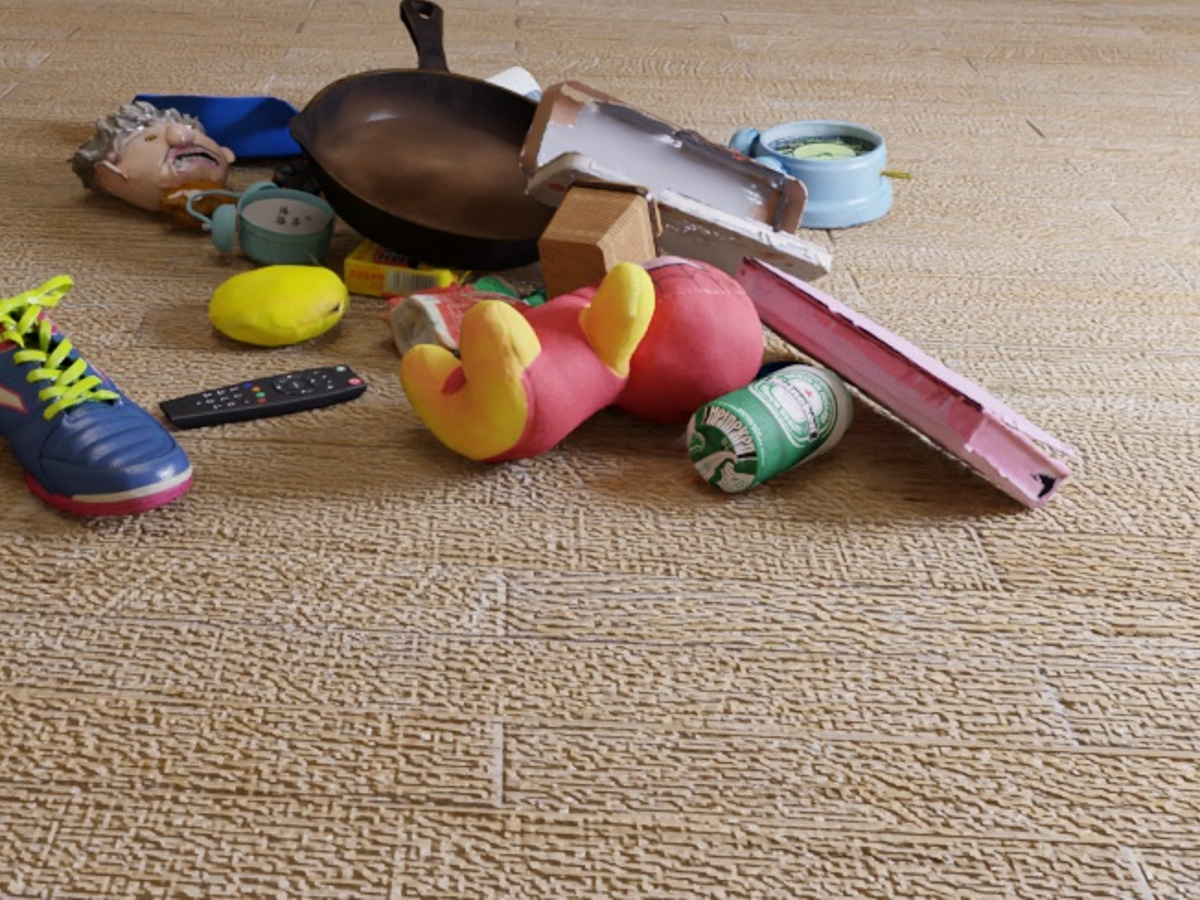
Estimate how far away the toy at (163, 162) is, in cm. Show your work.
Opposite edges: (80, 145), (231, 198)
Actual size ≈ 12.8 cm
Apparent size = √((231 − 80)² + (198 − 145)²) = 160 px
Focal length ≈ 1690 px
Depth = focal length × actual size ÷ apparent size = 1690 × 12.8 ÷ 160 = 135.2 cm
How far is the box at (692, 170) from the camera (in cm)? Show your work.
Opposite edges: (528, 130), (831, 257)
Actual size ≈ 23.0 cm
Apparent size = √((831 − 528)² + (257 − 130)²) = 329 px
Depth = focal length × actual size ÷ apparent size = 1690 × 23.0 ÷ 329 = 118.1 cm
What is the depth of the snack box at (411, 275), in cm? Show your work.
Opposite edges: (352, 249), (463, 283)
Actual size ≈ 8.6 cm
Apparent size = √((463 − 352)² + (283 − 249)²) = 116 px
Depth = focal length × actual size ÷ apparent size = 1690 × 8.6 ÷ 116 = 125.3 cm
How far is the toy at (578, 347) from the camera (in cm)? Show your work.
Opposite edges: (408, 402), (759, 317)
Actual size ≈ 21.0 cm
Apparent size = √((759 − 408)² + (402 − 317)²) = 361 px
Depth = focal length × actual size ÷ apparent size = 1690 × 21.0 ÷ 361 = 98.3 cm
